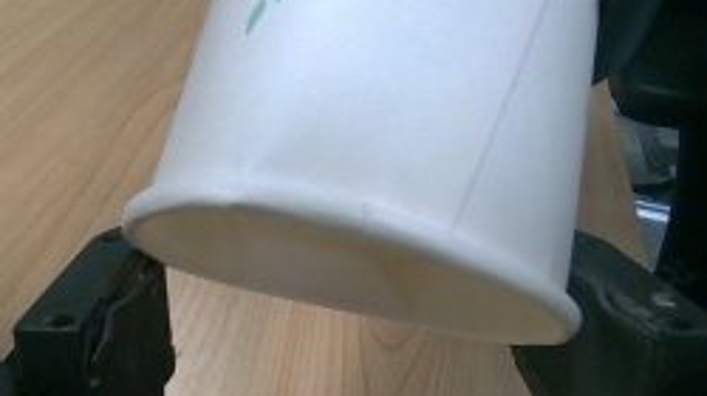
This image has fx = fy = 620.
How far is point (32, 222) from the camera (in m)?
0.239
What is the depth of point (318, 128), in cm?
6.3
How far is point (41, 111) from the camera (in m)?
0.288
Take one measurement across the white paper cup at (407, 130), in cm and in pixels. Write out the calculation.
Physical size: about 4.8 cm
Opposite edges: (176, 117), (580, 140)
Size in pixels = sqrt((580 - 176)^2 + (140 - 117)^2) = 405 px
